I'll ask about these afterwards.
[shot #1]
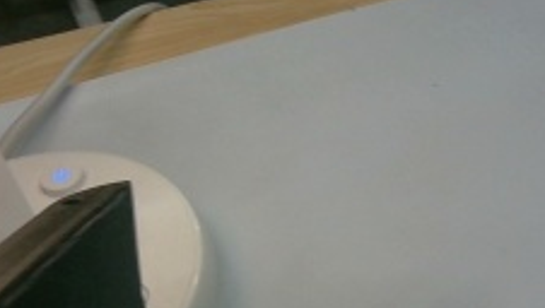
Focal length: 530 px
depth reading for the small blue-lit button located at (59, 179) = 20.4cm
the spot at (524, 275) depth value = 19.9cm
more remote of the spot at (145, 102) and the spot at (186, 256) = the spot at (145, 102)
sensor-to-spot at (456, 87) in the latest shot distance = 29.3cm
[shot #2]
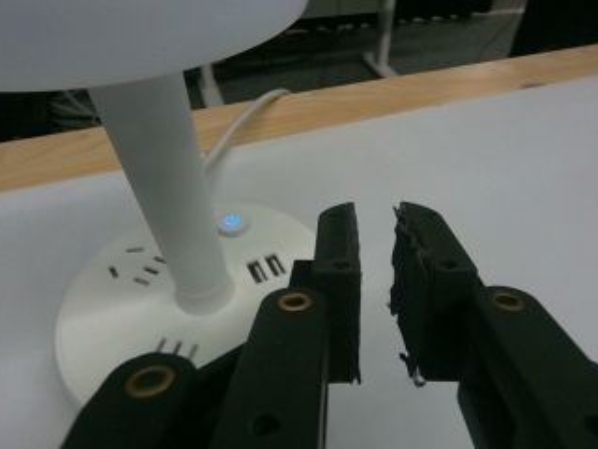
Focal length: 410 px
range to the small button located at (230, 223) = 20.3cm
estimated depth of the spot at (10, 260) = 23.4cm
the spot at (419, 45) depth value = 196.9cm
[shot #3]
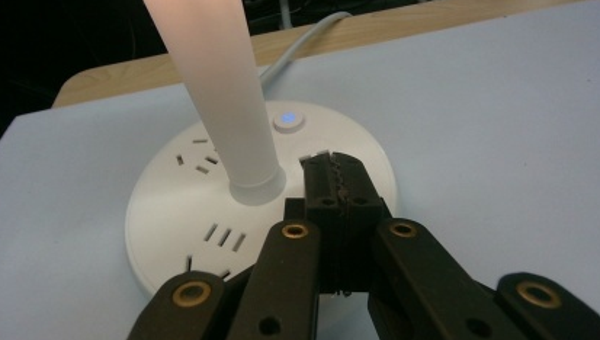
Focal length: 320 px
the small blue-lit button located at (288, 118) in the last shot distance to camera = 15.8cm
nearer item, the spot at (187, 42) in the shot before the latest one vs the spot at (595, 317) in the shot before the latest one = the spot at (187, 42) in the shot before the latest one
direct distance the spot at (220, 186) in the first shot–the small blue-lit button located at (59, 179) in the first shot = 6.8cm
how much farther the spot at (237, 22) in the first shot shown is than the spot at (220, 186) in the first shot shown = 15.1cm
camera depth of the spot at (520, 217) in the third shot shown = 14.6cm
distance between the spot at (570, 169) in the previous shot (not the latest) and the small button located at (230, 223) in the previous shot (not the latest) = 24.8cm
